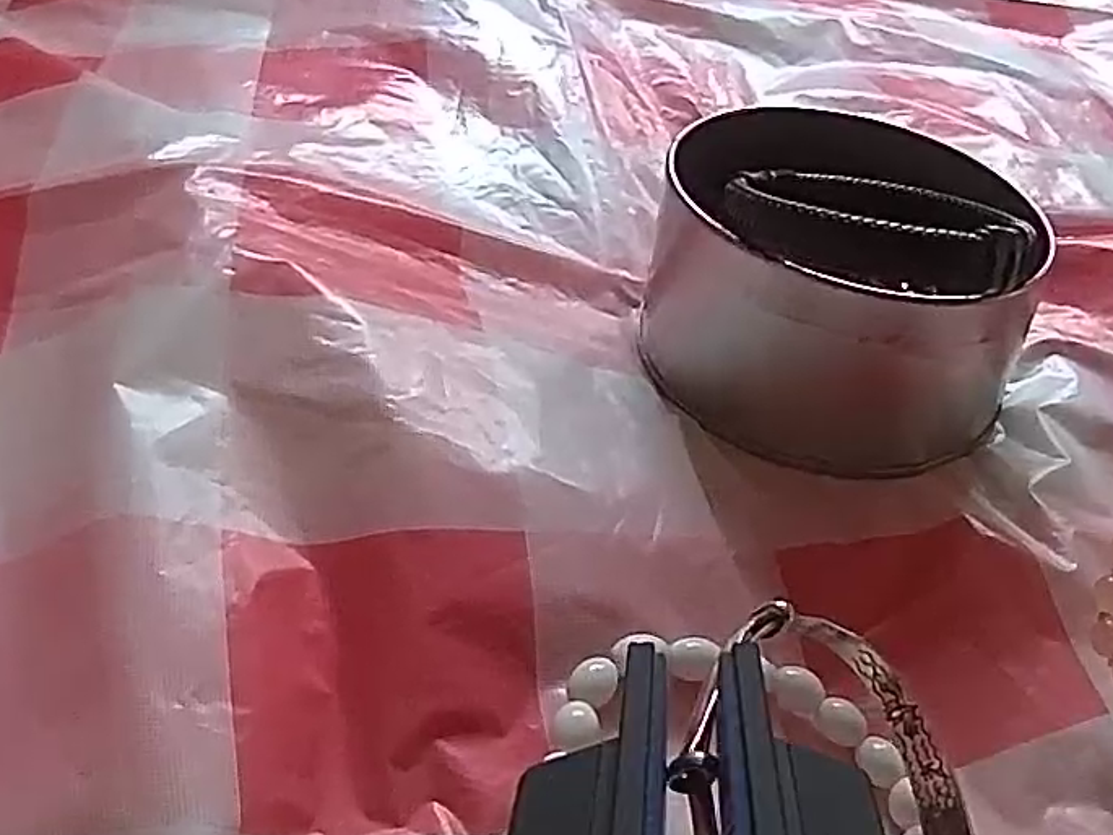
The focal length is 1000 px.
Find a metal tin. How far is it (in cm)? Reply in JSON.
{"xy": [795, 366], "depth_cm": 21.6}
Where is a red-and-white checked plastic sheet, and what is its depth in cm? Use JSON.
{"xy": [28, 439], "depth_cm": 16.4}
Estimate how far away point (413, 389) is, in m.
0.192
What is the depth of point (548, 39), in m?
0.336
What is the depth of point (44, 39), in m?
0.286
